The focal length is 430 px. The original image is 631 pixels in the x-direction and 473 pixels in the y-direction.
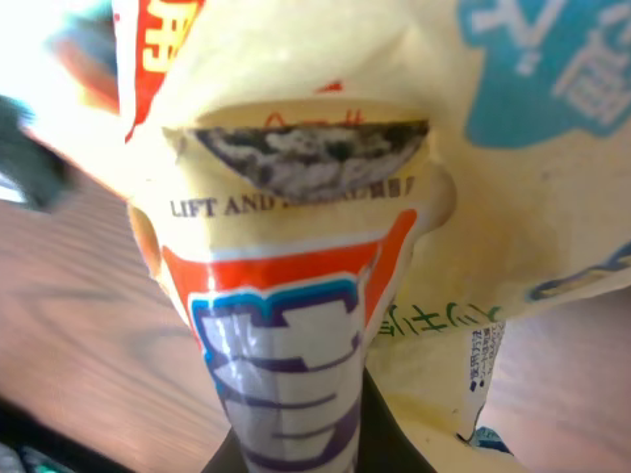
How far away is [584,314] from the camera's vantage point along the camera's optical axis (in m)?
0.16

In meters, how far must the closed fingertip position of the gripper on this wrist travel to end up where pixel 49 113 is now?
0.14

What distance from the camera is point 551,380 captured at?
172mm

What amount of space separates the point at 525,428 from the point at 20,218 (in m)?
0.30

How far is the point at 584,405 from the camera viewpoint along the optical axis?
171 millimetres

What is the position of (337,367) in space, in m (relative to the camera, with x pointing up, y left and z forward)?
(-0.018, -0.003, 0.058)

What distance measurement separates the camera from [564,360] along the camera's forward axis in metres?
0.17

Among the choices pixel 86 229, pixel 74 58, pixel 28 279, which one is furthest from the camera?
pixel 28 279

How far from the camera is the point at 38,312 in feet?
0.99

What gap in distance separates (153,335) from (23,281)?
11.6 cm

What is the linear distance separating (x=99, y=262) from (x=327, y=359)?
232 mm

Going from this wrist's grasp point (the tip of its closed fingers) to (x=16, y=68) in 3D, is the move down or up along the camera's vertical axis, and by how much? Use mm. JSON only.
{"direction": "up", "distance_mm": 101}

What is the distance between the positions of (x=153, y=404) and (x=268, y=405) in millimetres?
278

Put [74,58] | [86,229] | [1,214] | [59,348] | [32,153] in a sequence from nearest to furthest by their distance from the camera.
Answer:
[74,58], [32,153], [86,229], [1,214], [59,348]

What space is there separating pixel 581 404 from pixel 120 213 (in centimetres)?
22.9

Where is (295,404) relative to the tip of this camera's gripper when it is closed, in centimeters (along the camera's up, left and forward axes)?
(1.2, -0.1, -3.8)

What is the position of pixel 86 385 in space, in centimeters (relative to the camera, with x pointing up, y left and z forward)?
(-11.5, 17.7, 32.2)

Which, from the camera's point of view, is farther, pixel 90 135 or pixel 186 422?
pixel 186 422

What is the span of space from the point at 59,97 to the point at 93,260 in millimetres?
125

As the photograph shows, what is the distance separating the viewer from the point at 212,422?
27.6 centimetres

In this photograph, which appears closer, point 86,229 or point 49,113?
point 49,113

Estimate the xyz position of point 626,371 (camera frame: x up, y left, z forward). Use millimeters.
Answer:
(-49, -113, 159)

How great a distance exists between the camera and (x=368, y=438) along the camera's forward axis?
0.201 ft

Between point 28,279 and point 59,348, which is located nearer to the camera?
point 28,279

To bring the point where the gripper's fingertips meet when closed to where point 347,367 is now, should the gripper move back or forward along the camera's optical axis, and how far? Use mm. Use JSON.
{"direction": "back", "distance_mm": 36}

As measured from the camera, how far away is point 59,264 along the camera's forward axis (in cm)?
26.6

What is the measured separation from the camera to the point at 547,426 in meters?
0.18
